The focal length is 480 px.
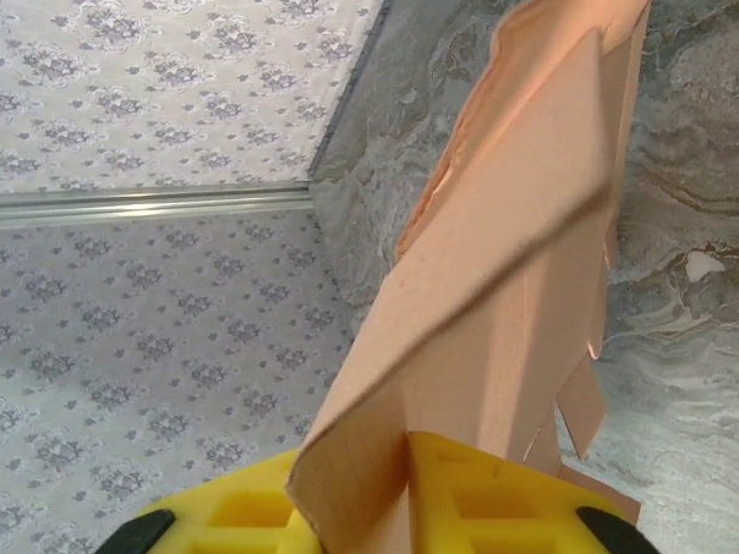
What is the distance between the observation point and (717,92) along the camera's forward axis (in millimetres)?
274

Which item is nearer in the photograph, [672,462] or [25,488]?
[672,462]

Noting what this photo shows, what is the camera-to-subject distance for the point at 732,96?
0.27 m

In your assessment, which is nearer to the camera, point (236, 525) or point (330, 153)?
point (236, 525)

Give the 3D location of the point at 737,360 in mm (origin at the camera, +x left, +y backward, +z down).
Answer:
(-221, -283, 50)

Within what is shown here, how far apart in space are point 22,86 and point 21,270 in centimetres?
27.0

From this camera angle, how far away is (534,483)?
0.230 ft

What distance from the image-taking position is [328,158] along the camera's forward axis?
76.7cm

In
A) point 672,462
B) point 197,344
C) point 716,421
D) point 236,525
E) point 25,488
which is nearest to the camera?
point 236,525

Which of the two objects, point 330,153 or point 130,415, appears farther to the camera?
point 330,153

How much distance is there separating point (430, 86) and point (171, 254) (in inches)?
19.30

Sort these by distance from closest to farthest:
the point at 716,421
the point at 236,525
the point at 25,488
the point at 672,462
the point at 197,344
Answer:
the point at 236,525 < the point at 716,421 < the point at 672,462 < the point at 25,488 < the point at 197,344

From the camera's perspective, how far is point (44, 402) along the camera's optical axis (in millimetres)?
618

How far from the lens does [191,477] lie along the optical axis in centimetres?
64.2

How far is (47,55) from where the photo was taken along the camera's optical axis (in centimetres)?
51.3

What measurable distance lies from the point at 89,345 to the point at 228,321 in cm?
19.3

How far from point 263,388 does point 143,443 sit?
0.580 ft

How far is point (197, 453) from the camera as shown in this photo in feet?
2.15

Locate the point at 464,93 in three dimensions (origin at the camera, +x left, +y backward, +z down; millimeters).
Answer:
(-92, -464, -179)

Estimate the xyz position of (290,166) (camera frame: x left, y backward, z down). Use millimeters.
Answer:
(137, -833, -192)

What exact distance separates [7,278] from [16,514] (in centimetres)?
31.1

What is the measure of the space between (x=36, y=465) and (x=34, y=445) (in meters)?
0.02

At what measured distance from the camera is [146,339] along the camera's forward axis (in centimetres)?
69.8
